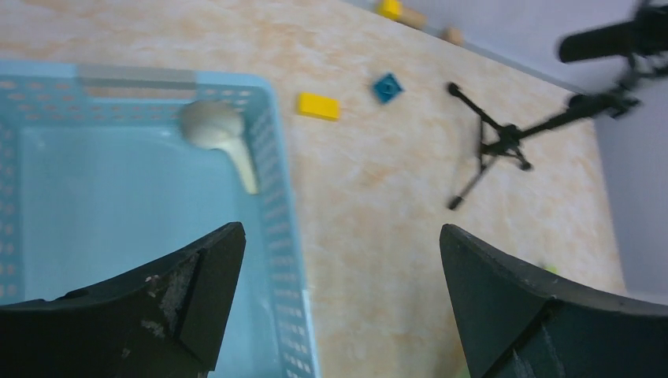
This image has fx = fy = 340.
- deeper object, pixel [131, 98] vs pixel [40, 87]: pixel [131, 98]
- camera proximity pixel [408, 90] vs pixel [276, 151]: pixel [276, 151]
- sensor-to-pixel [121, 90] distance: 29.2 cm
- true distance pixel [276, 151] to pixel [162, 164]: 11.9 cm
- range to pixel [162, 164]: 32.7 cm
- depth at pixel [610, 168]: 72.7 cm
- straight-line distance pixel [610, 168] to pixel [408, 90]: 54.9 cm
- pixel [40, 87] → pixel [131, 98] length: 6.4 cm
